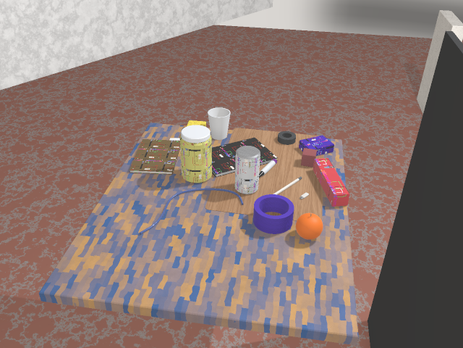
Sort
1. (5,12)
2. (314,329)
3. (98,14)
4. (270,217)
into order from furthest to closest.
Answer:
(98,14) → (5,12) → (270,217) → (314,329)

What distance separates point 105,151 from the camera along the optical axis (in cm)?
317.3

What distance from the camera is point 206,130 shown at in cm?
128.7

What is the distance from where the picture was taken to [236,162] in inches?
49.15

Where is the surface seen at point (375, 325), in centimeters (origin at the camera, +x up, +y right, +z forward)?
(-60.6, 57.5, 186.5)

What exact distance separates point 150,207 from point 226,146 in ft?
1.21

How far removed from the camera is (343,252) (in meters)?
1.10

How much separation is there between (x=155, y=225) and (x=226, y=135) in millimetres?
495

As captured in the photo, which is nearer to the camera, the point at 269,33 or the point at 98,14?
the point at 98,14

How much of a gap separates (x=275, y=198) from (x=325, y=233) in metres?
0.15

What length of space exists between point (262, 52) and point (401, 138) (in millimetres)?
2032

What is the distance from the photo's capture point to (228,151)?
145.9 centimetres

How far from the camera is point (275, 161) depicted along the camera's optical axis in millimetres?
1411

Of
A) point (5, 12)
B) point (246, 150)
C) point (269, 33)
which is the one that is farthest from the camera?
point (269, 33)

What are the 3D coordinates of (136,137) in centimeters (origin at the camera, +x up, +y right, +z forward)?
(26.2, -68.1, 333.9)

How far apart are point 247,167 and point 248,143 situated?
11.15 inches

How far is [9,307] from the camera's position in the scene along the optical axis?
2.05 metres

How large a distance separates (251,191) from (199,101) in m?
2.67

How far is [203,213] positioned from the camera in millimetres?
1218

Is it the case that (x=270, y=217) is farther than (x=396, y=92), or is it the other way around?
(x=396, y=92)

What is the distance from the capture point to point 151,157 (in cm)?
142.6

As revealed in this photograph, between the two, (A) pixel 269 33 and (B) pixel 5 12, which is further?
(A) pixel 269 33

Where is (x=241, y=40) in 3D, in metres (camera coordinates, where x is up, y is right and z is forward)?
(1.495, 0.117, 5.221)
